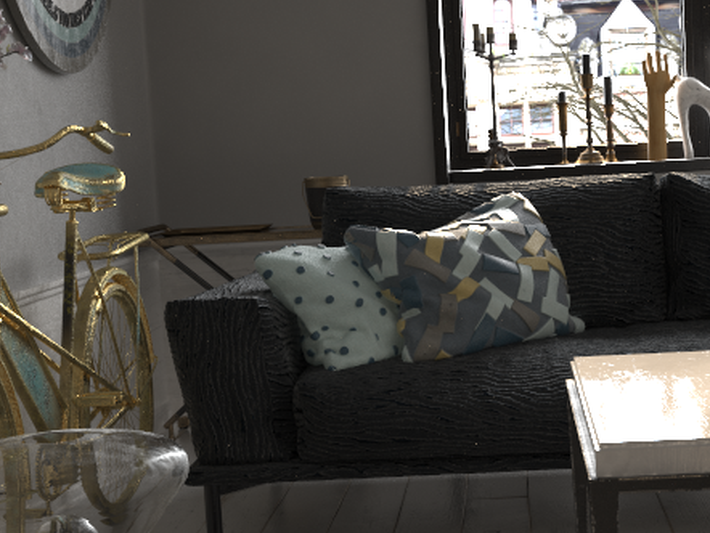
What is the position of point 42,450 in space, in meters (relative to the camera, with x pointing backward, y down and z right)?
(-2.31, 0.29, -0.50)

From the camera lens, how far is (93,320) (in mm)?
3340

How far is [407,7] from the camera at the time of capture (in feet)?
15.2

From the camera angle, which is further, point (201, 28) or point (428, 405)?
point (201, 28)

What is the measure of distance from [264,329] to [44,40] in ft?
3.43

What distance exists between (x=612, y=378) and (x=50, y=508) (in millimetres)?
880

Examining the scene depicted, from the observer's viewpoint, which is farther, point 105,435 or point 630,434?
point 105,435

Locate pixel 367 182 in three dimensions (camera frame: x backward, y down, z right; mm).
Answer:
(-4699, -278, 42)

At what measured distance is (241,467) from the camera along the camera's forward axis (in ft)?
10.2

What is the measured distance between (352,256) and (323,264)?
0.10 m

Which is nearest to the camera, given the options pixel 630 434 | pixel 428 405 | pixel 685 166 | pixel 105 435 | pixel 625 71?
pixel 630 434

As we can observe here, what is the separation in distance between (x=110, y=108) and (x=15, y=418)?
5.50ft

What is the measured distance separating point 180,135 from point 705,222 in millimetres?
1941

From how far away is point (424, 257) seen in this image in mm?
3232

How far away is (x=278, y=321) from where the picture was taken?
3.18 metres

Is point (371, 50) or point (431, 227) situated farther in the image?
point (371, 50)

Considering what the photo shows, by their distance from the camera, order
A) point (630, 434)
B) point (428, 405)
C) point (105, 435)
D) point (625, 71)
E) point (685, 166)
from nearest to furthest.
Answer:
point (630, 434), point (105, 435), point (428, 405), point (685, 166), point (625, 71)

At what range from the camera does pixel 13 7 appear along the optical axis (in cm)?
345

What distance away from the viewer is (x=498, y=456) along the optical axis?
9.96ft

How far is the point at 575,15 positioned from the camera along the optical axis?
34810 millimetres

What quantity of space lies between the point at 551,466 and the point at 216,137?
2119 millimetres

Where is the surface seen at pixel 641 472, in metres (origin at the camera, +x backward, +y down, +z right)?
(-1.73, 0.25, 0.35)

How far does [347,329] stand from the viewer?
3.22m
